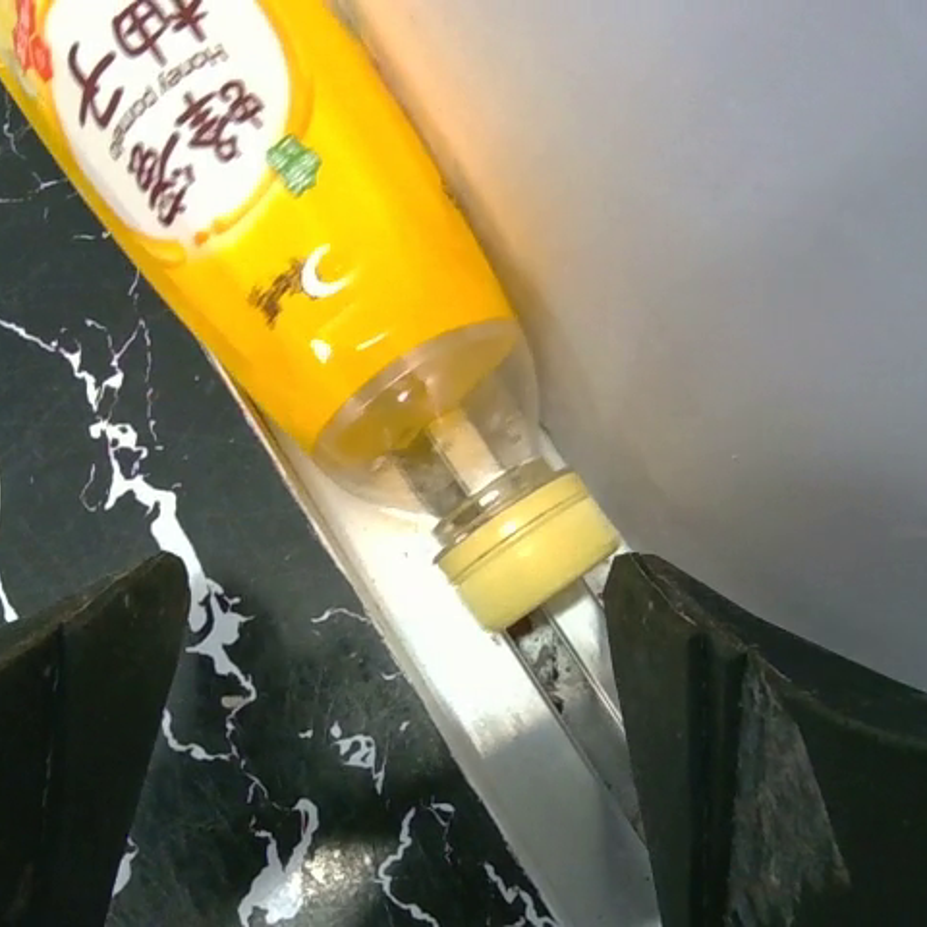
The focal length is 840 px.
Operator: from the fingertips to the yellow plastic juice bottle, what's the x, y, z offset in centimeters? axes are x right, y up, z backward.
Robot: (-3.1, 7.9, 0.5)
